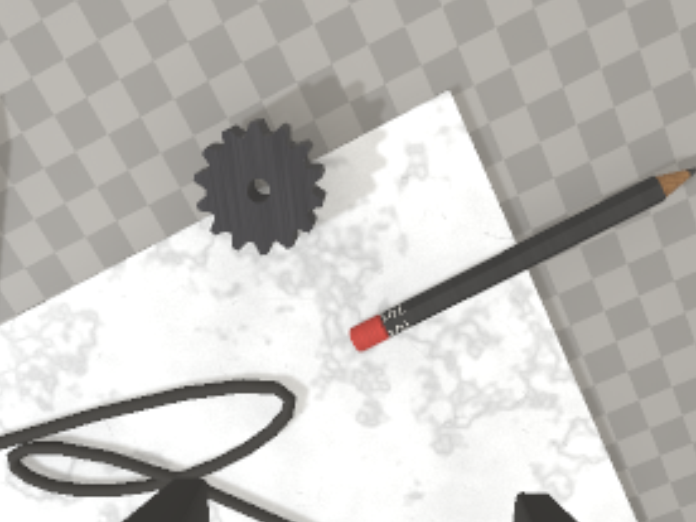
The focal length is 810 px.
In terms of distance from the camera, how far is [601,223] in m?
0.288

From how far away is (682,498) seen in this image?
0.324 meters

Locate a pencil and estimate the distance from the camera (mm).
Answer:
(518, 258), 292 mm

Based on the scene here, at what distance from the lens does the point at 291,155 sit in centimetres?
27.8

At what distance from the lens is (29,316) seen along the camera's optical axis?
1.030ft

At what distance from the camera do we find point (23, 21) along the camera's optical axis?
293mm

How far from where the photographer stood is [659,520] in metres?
0.327

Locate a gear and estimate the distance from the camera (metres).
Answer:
(245, 200), 0.282 metres

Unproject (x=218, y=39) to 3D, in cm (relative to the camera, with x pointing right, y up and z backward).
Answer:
(-4.4, 7.3, -29.2)

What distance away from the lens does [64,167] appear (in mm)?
304

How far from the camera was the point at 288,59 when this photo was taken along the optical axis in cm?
29.2
